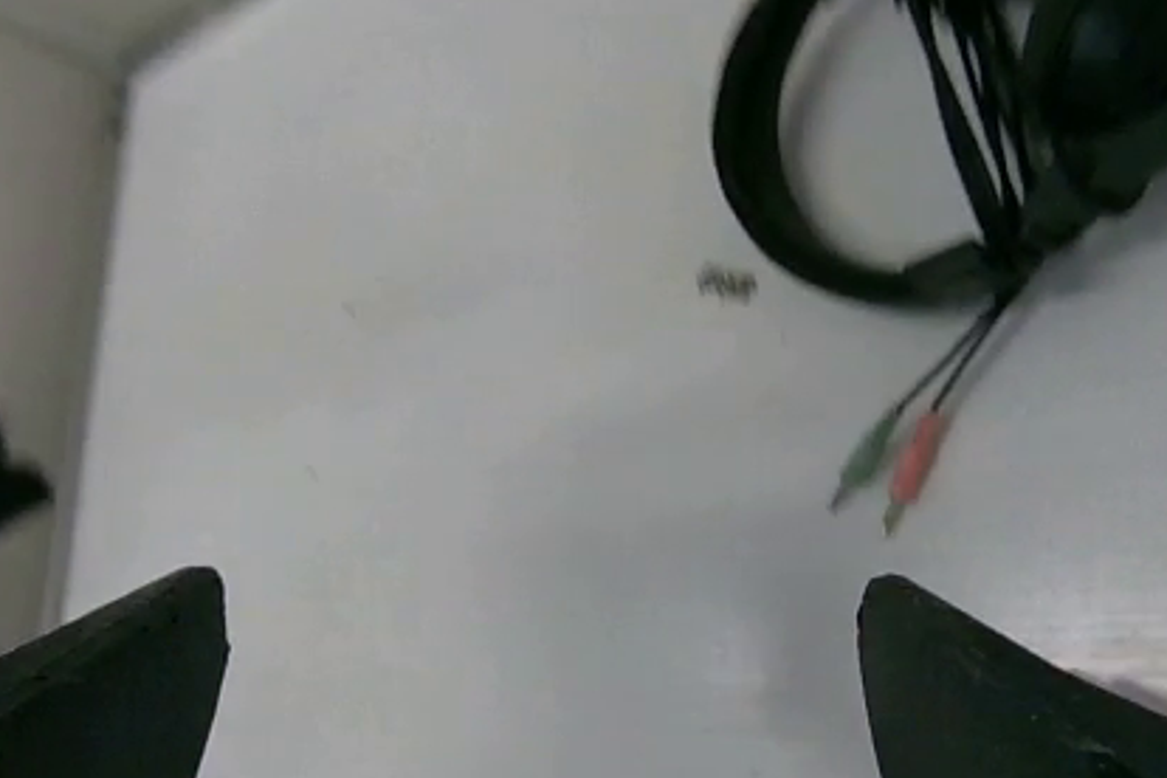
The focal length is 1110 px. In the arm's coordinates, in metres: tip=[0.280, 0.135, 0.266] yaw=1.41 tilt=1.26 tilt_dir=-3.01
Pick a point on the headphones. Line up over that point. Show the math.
Headphones: at (1134, 1)
Where the gripper would land: (1119, 696)
Error right in the image: about 0.046 m
Error up in the image: about 0.185 m
Image right, in the arm's axes = (cos(yaw), sin(yaw)) = (cos(1.41), sin(1.41)) = (0.160, 0.987)
Image up, in the arm's axes = (-sin(yaw), cos(yaw)) = (-0.987, 0.160)
Move = error right * image right + error up * image up = 0.046 * (0.160, 0.987) + 0.185 * (-0.987, 0.160) = (-0.175, 0.075) m
New position = tip + move = (0.280, 0.135) + (-0.175, 0.075) = (0.105, 0.210) m
Distance to move = sqrt((-0.175)^2 + 0.075^2) = 0.190 m
Lined up before the move (within 0.02 m)? 0.190 >= 0.02, so no
